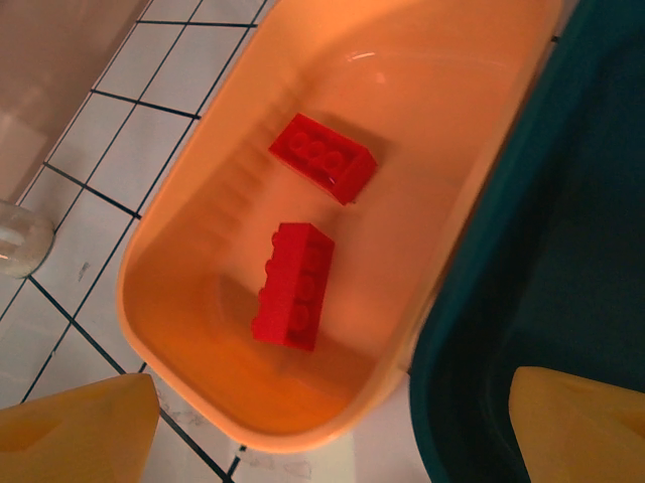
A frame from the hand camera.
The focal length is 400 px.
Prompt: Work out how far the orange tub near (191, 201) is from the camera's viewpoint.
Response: 23.6 cm

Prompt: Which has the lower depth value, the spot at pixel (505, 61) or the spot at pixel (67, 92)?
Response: the spot at pixel (505, 61)

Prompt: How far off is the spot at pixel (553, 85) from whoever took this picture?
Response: 14.6 cm

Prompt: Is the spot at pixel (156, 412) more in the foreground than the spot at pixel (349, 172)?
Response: yes

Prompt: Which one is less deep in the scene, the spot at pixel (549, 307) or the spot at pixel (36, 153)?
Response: the spot at pixel (549, 307)

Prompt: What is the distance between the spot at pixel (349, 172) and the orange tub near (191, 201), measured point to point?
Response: 9.5 cm

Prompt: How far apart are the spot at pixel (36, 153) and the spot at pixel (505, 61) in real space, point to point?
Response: 54.5 cm

